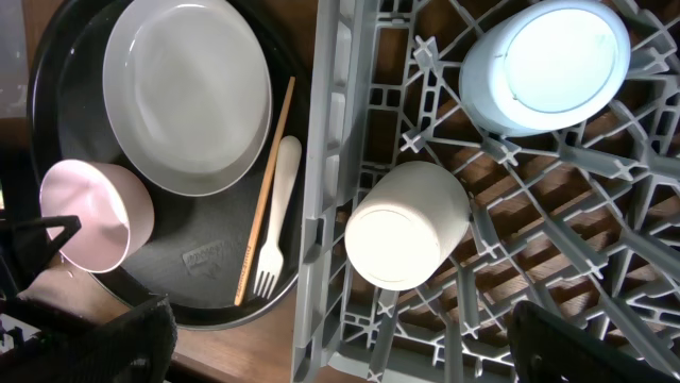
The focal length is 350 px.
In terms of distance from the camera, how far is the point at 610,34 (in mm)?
143

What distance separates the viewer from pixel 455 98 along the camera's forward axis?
249mm

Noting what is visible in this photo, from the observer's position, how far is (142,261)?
0.402 metres

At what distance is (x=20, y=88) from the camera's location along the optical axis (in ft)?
1.294

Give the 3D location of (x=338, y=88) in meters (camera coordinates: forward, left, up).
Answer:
(0.217, -0.001, 0.064)

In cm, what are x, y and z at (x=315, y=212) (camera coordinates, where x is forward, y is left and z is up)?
(21.3, 1.4, -1.3)

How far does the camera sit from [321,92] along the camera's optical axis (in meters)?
0.196

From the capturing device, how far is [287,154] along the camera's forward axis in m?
0.310

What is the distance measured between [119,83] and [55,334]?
35.3cm

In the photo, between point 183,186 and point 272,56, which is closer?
point 272,56

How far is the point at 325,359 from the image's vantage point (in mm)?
284

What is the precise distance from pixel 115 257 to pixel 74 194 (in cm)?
8.4

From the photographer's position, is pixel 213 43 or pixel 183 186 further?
pixel 183 186

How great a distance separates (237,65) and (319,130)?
6.20 inches

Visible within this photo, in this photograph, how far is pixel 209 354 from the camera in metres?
0.407

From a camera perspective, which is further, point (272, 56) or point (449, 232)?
point (272, 56)

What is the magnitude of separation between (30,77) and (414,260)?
44.5cm
